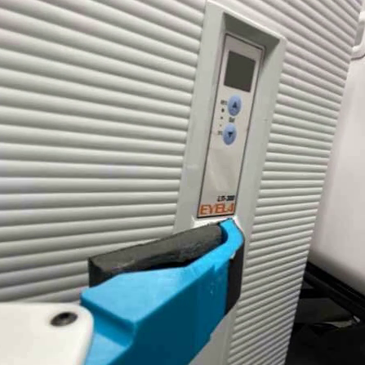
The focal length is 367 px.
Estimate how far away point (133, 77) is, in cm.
18.7
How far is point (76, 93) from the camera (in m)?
0.17
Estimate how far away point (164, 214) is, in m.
0.22
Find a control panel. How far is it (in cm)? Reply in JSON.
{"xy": [233, 127], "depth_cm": 24.4}
